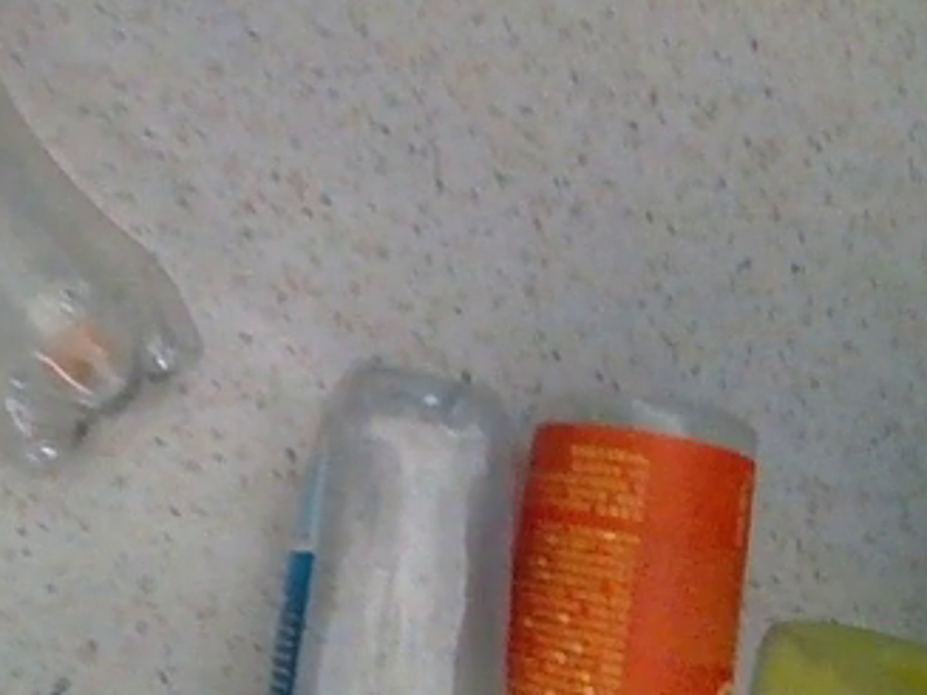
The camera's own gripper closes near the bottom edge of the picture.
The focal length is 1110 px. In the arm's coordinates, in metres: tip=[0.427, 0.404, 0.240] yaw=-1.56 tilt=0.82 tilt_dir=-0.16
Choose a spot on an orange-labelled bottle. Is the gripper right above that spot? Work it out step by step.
Orange-labelled bottle: at (627, 594)
Where the gripper would land: (177, 670)
Gap right in the image ≈ 0.102 m
Gap up in the image ≈ 0.016 m
Image right, in the arm's axes = (cos(yaw), sin(yaw)) = (cos(-1.56), sin(-1.56)) = (0.011, -1.000)
Image up, in the arm's axes = (-sin(yaw), cos(yaw)) = (1.000, 0.011)
Move = gap right * image right + gap up * image up = 0.102 * (0.011, -1.000) + 0.016 * (1.000, 0.011) = (0.017, -0.102) m
Goal = tip + move = (0.427, 0.404) + (0.017, -0.102) = (0.444, 0.302) m
Distance to move = sqrt(0.017^2 + (-0.102)^2) = 0.103 m
Lined up (within 0.02 m)? 0.103 >= 0.02, so no
